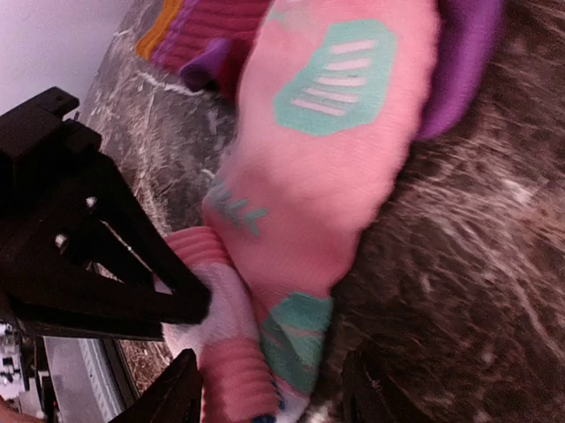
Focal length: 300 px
Q: For this image, determine the depth of point [125, 73]. No need to be exact. Don't use digits.
A: three hundred twenty-five millimetres
Q: Is point [339, 58] nearer the camera than point [63, 374], or is it the reverse?
A: point [339, 58]
Q: Ranking point [325, 11] and point [520, 203] by distance from the camera, which comes out farther?
A: point [325, 11]
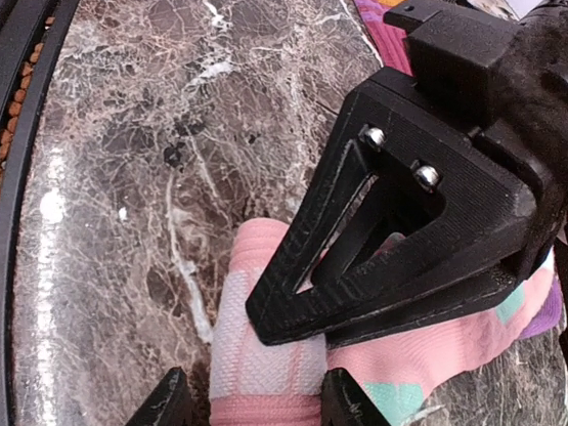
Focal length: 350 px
Q: For this image, determine the depth of point [411, 298]. No need to be exact. Don't use digits.
A: eighty-one millimetres
Q: Is point [4, 214] nearer the camera than point [270, 209], or is it the reverse?
A: point [4, 214]
Q: Ranking point [303, 84] and point [320, 412] by distance from the camera, which comes out farther?
A: point [303, 84]
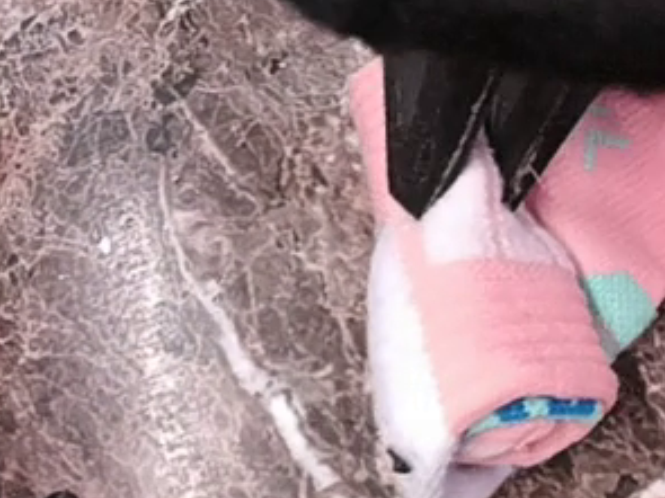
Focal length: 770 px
Q: For this image, determine the depth of point [192, 494]. No need to be exact. Don't use digits.
A: one hundred sixty-nine millimetres
Q: Is point [163, 458] nearer the camera than point [449, 289], or is it the reverse?
A: point [449, 289]
Q: Ranking point [639, 481] and point [136, 269] by distance from the camera, which comes out farther?
A: point [136, 269]
